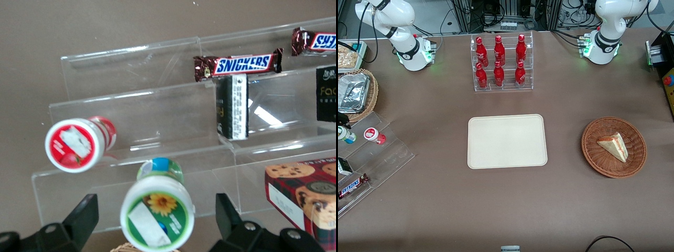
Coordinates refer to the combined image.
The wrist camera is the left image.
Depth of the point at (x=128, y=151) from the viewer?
358 mm

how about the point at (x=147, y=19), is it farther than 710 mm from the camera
No

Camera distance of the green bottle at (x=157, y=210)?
145 mm

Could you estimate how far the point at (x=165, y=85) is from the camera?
365 mm

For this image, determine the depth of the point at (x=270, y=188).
213 mm

